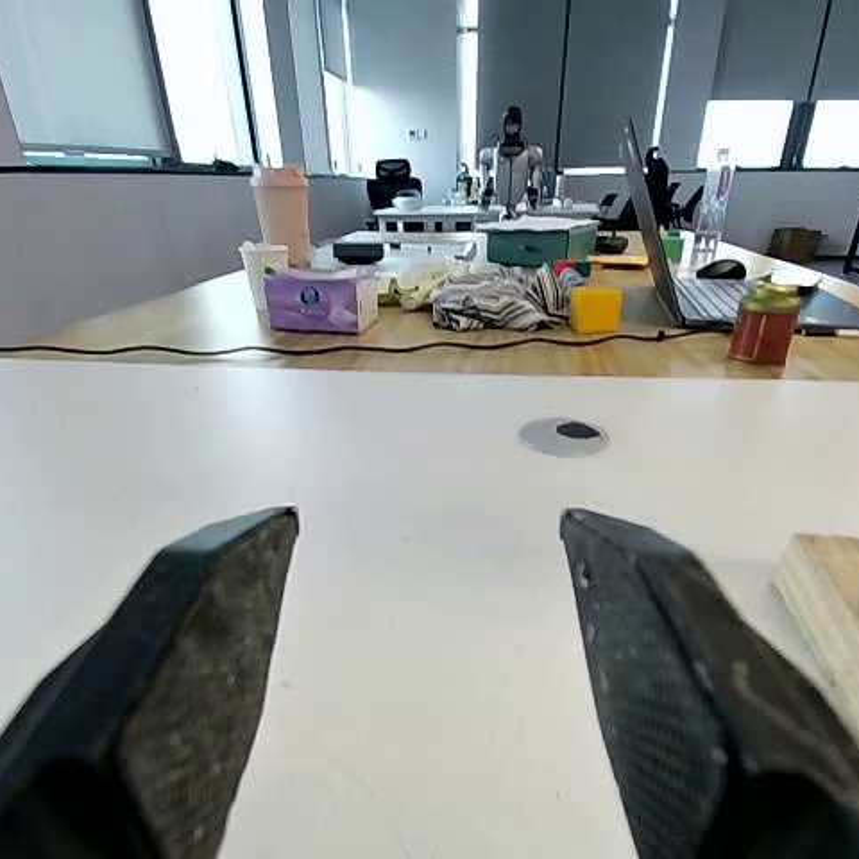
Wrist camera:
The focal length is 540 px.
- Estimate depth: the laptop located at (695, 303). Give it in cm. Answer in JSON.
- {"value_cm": 72.1}
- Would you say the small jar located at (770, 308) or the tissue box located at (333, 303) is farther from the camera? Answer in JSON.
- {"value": "tissue box"}
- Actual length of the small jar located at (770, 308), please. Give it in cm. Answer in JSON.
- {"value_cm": 7.3}
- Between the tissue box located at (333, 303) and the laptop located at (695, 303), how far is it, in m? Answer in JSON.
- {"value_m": 0.475}
